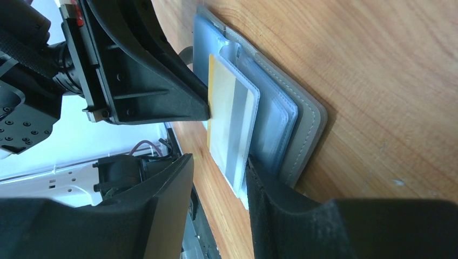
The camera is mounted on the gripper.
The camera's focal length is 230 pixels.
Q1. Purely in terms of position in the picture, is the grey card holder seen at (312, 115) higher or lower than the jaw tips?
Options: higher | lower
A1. higher

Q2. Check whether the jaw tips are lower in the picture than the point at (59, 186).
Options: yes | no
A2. no

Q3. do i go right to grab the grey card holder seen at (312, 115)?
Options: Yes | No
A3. Yes

